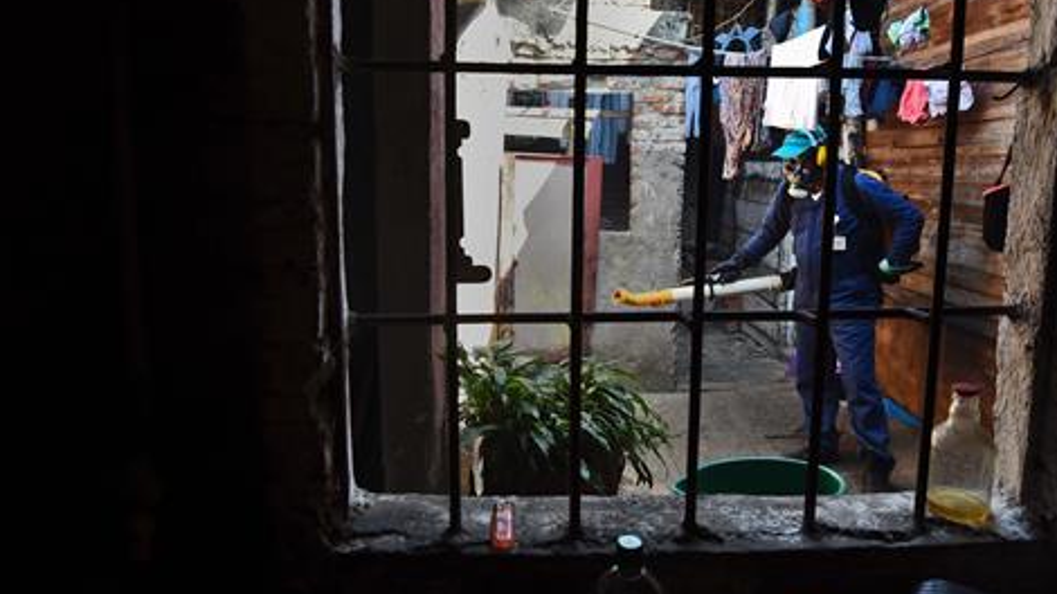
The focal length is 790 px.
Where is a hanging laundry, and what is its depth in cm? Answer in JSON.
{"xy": [741, 109], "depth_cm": 451.3}
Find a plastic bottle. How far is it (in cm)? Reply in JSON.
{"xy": [961, 462], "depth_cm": 163.5}
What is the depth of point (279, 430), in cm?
117.0
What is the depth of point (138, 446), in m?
1.100
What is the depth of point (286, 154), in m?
1.131
